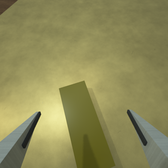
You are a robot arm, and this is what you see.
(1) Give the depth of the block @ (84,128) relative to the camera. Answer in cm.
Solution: ~17.7 cm
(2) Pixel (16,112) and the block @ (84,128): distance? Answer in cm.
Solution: ~16.7 cm
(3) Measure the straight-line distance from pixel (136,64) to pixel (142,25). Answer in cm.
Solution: ~16.5 cm
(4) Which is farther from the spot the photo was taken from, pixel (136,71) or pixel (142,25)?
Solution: pixel (142,25)
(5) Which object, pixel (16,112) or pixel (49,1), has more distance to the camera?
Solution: pixel (49,1)
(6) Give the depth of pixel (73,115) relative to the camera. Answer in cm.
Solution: ~18.7 cm
